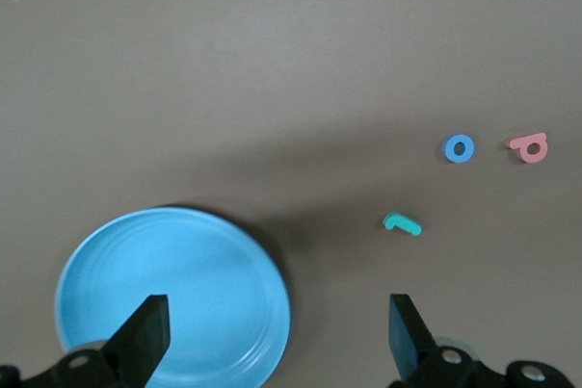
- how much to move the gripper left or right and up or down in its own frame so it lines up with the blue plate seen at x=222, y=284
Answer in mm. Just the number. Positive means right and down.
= [-62, 61]
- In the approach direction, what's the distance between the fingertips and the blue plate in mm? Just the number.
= 161
